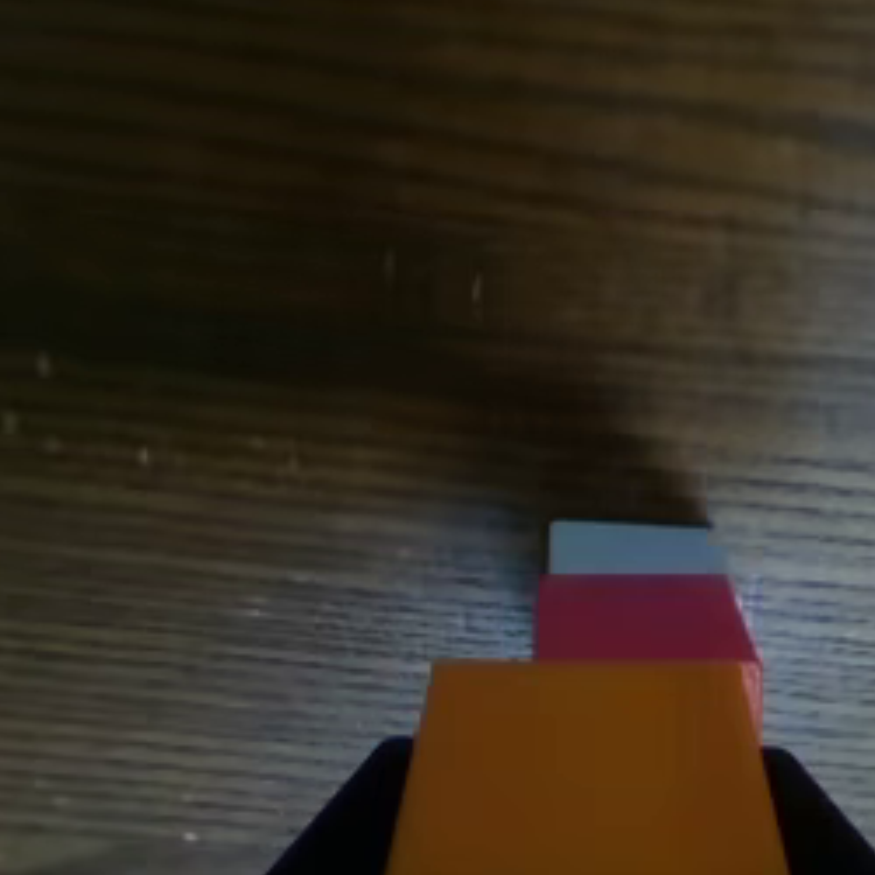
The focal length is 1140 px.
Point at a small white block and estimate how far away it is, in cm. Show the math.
Position in the image: (631, 551)
Endpoints: (547, 547), (719, 547)
Size in the image = 719 - 547 = 172 px
Real size ~ 2.6 cm
Depth = focal length * real size / size in the image = 1140 * 2.6 / 172 = 17.2 cm
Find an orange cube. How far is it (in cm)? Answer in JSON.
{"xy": [589, 817], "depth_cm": 7.4}
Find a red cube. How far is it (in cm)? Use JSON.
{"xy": [649, 621], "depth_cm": 13.8}
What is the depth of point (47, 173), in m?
0.164
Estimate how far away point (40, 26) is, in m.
0.160
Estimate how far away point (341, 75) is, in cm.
16.2
